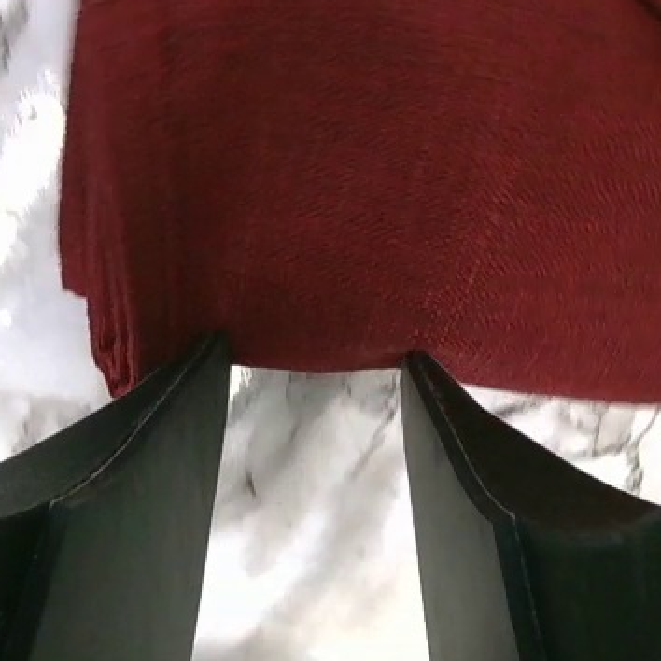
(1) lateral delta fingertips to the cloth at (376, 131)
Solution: It's 1.3 centimetres right.
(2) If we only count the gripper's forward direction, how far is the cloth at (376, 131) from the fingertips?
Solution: Around 2.0 centimetres forward.
